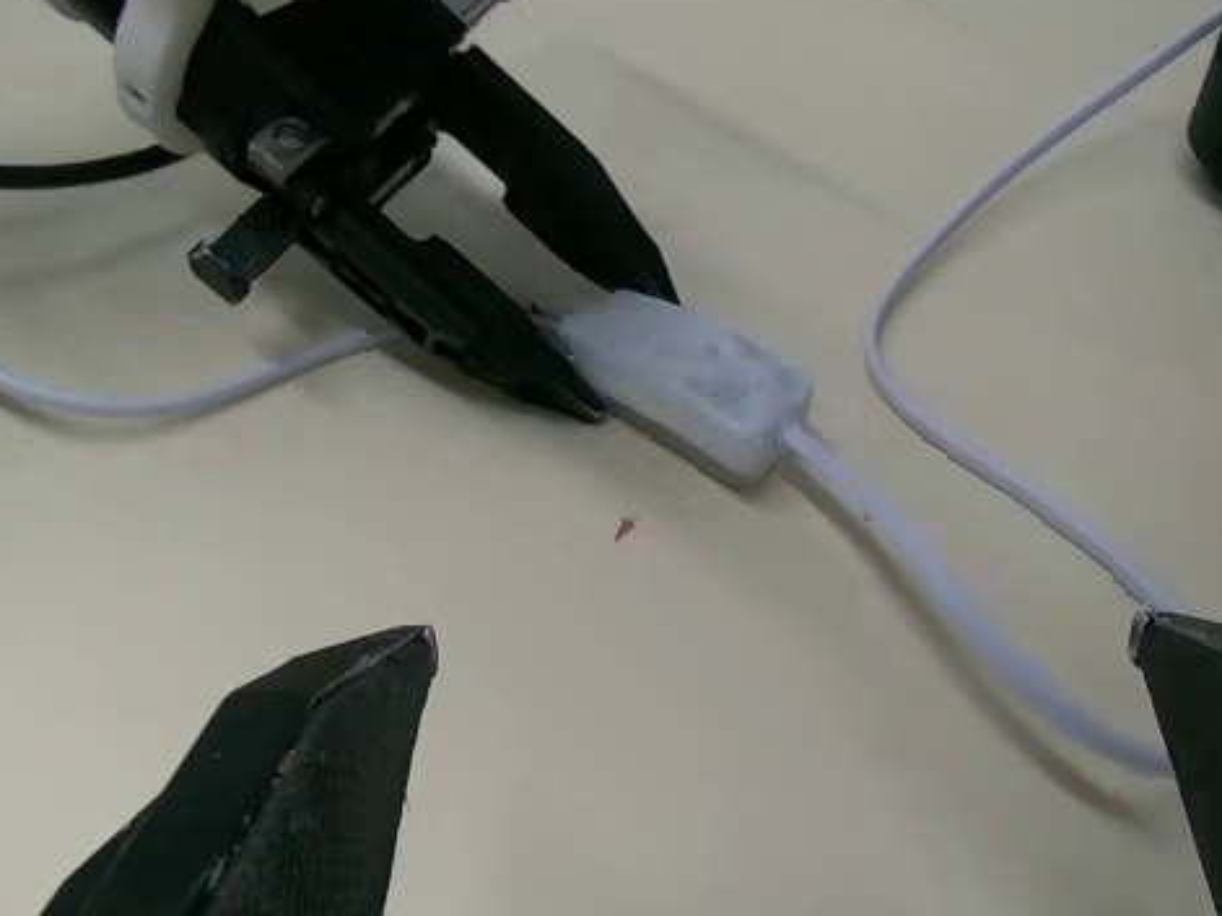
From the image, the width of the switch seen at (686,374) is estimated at 3 centimeters.
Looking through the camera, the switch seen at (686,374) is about 22 centimeters away.
